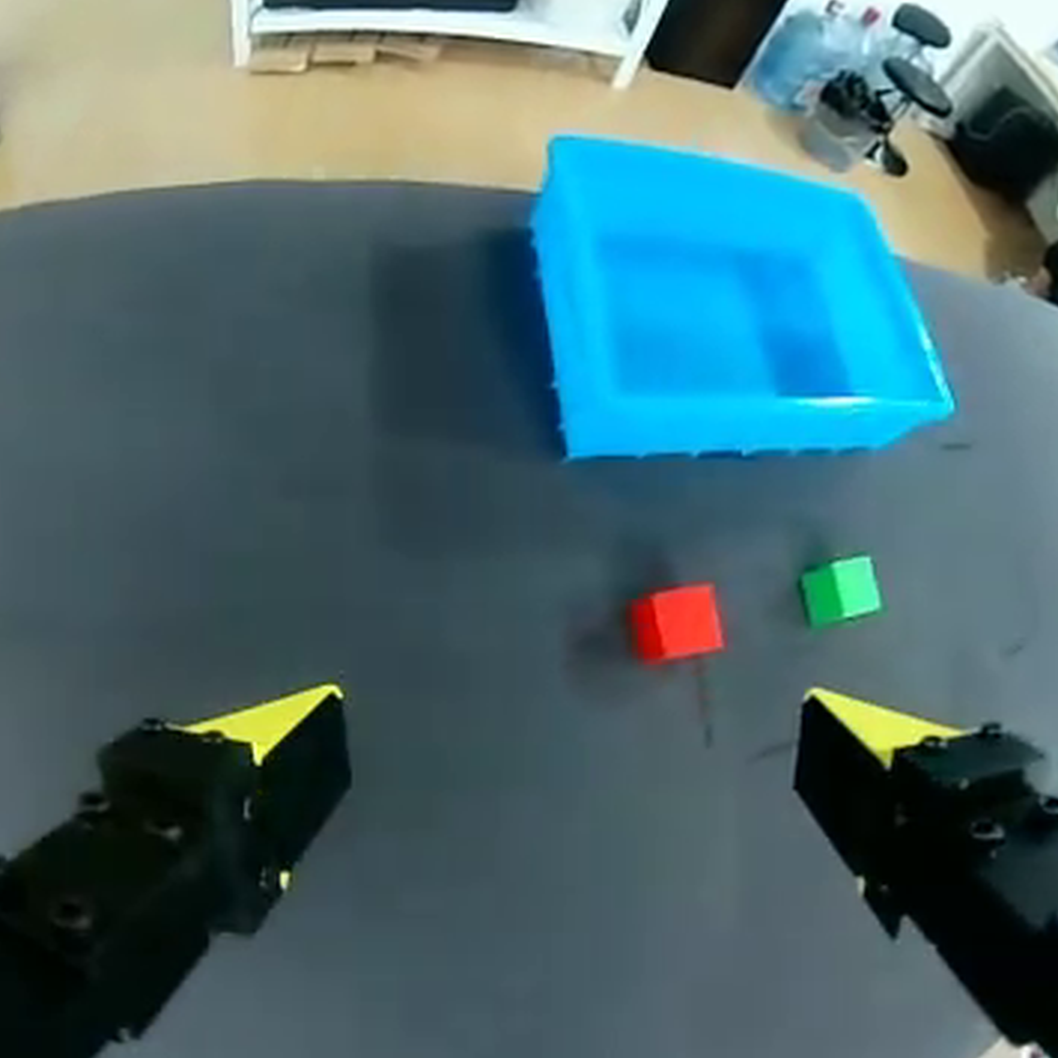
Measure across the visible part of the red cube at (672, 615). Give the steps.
Real span ~ 3.3 cm
Edge pixels: (666, 587), (683, 660)
Span in the image = sqrt((683 - 666)**2 + (660 - 587)**2) = 75 px
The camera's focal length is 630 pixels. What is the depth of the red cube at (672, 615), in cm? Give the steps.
Depth = focal length * real span / span in the image = 630 * 3.3 / 75 = 27.7 cm
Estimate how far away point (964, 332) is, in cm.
47.4
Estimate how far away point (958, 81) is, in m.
1.883
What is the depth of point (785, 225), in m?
0.382
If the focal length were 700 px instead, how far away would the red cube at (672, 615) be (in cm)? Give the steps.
Depth = focal length * real span / span in the image = 700 * 3.3 / 75 = 30.8 cm
